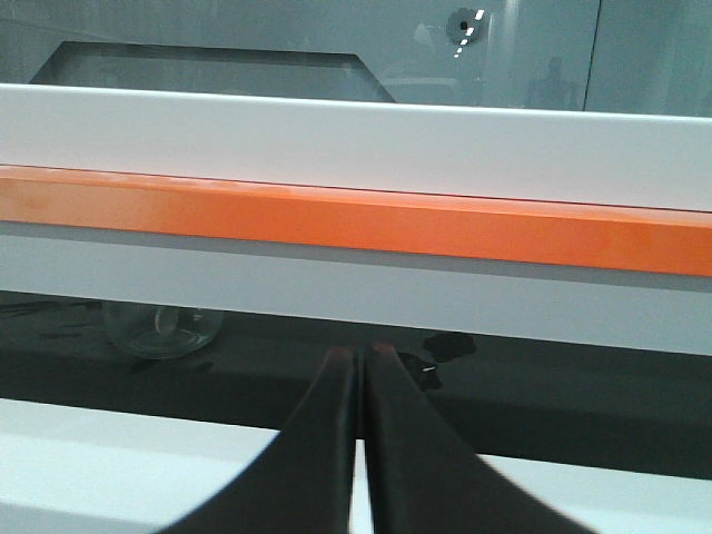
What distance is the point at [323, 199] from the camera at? Approximately 22.5 cm
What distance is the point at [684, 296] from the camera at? Approximately 22.4 cm
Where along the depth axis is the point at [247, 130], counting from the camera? Approximately 24.3 cm
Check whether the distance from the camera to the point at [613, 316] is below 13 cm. No
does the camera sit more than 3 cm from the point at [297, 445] Yes
